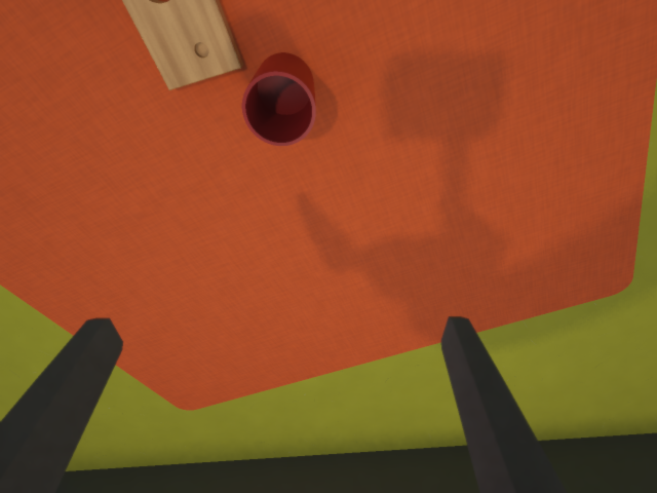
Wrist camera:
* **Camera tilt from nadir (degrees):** 39
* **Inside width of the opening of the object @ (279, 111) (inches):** 1.3
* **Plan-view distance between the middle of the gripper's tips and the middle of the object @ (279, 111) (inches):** 0.9
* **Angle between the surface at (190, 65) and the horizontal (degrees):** 0
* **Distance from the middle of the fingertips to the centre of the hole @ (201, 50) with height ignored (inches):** 2.5
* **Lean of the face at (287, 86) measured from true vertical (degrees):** 90
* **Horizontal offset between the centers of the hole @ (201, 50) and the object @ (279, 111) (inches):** 1.8
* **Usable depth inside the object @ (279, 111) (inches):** 1.5
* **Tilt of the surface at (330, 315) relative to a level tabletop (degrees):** 0
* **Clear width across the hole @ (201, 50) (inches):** 0.3
